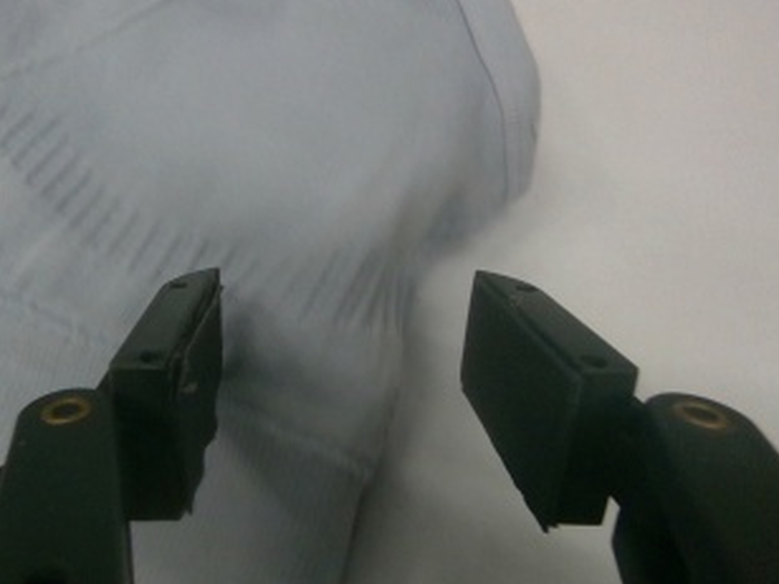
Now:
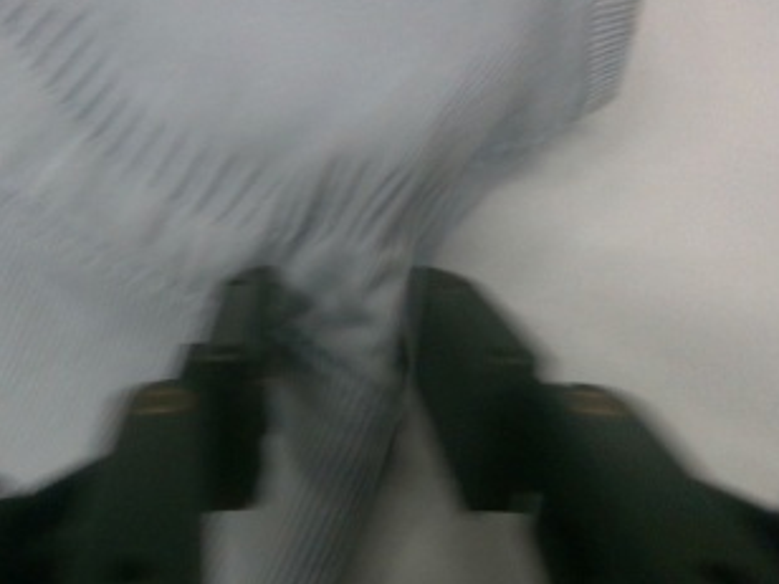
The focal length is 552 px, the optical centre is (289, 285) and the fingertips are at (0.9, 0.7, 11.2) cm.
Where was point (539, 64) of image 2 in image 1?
[468, 165]
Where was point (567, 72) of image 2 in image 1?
[491, 170]
